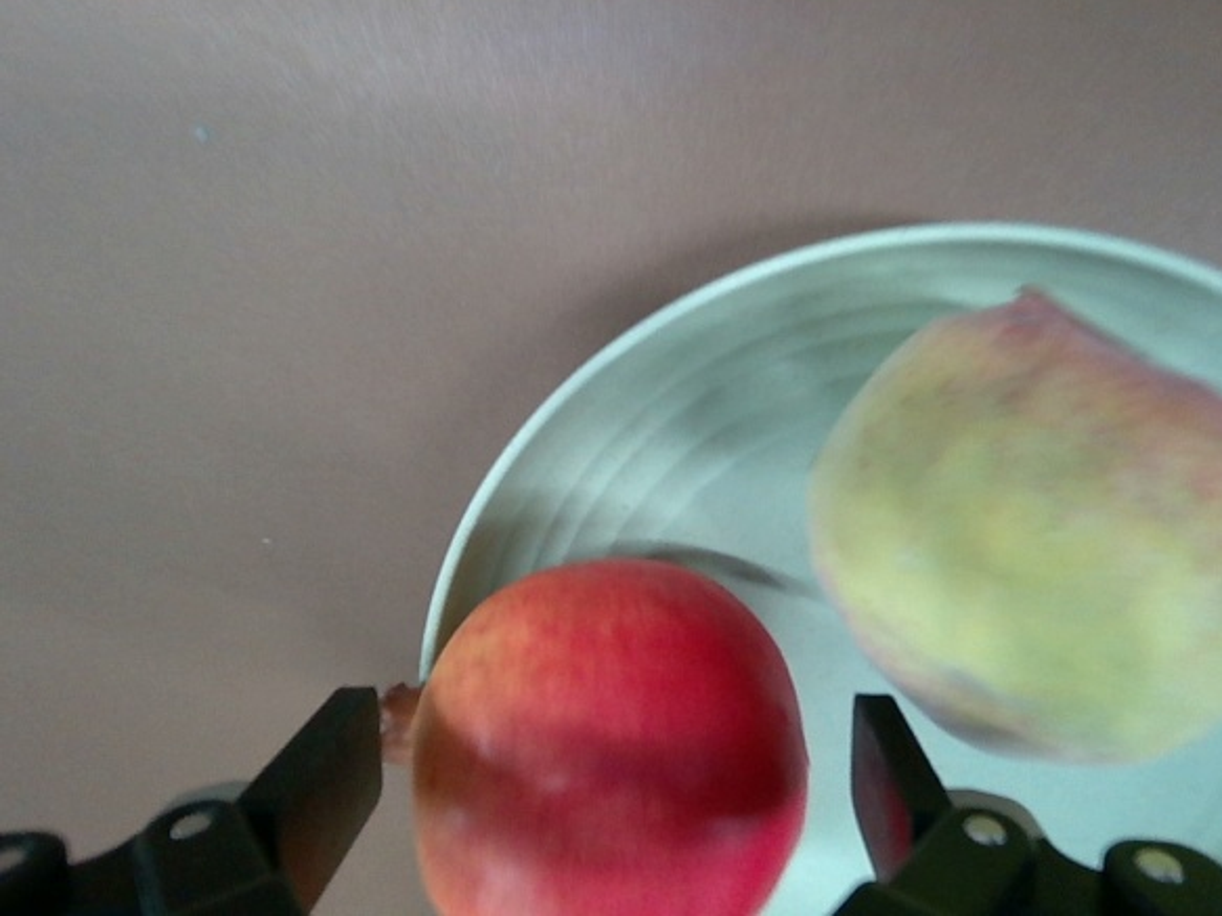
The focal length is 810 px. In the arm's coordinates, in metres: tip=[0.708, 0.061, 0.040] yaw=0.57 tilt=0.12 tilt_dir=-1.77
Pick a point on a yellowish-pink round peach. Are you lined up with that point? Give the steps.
Yellowish-pink round peach: at (1057, 539)
Going straight down, the gripper lands at: (622, 711)
Offset right in the picture ≈ 0.067 m
Offset up in the picture ≈ 0.052 m
Picture right, in the arm's axes = (cos(yaw), sin(yaw)) = (cos(0.57), sin(0.57)) = (0.842, 0.540)
Picture up, in the arm's axes = (-sin(yaw), cos(yaw)) = (-0.540, 0.842)
Move = offset right * picture right + offset up * picture up = 0.067 * (0.842, 0.540) + 0.052 * (-0.540, 0.842) = (0.028, 0.080) m
Target = tip + move = (0.708, 0.061) + (0.028, 0.080) = (0.736, 0.141) m
Distance to move = sqrt(0.028^2 + 0.080^2) = 0.085 m
Lined up (within 0.02 m)? 0.085 >= 0.02, so no
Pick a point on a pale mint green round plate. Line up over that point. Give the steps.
Pale mint green round plate: at (692, 437)
Going straight down, the gripper lands at: (622, 711)
Offset right in the picture ≈ 0.013 m
Offset up in the picture ≈ 0.051 m
Picture right, in the arm's axes = (cos(yaw), sin(yaw)) = (cos(0.57), sin(0.57)) = (0.842, 0.540)
Picture up, in the arm's axes = (-sin(yaw), cos(yaw)) = (-0.540, 0.842)
Move = offset right * picture right + offset up * picture up = 0.013 * (0.842, 0.540) + 0.051 * (-0.540, 0.842) = (-0.017, 0.050) m
Target = tip + move = (0.708, 0.061) + (-0.017, 0.050) = (0.691, 0.111) m
Distance to move = sqrt((-0.017)^2 + 0.050^2) = 0.053 m
Lined up to begin with (within 0.02 m)? 0.053 >= 0.02, so no
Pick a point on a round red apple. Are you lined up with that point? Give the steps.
Round red apple: at (606, 738)
Going straight down, the gripper lands at: (622, 711)
Offset right in the picture ≈ 0.001 m
Offset up in the picture ≈ 0.012 m, after correcting for the viewing angle (in raw pixels, the point is below the landing spot)
Picture right, in the arm's axes = (cos(yaw), sin(yaw)) = (cos(0.57), sin(0.57)) = (0.842, 0.540)
Picture up, in the arm's axes = (-sin(yaw), cos(yaw)) = (-0.540, 0.842)
Move = offset right * picture right + offset up * picture up = 0.001 * (0.842, 0.540) + 0.012 * (-0.540, 0.842) = (-0.006, 0.011) m
Target = tip + move = (0.708, 0.061) + (-0.006, 0.011) = (0.702, 0.072) m
Distance to move = sqrt((-0.006)^2 + 0.011^2) = 0.013 m
Lined up (within 0.02 m)? 0.013 < 0.02, so yes
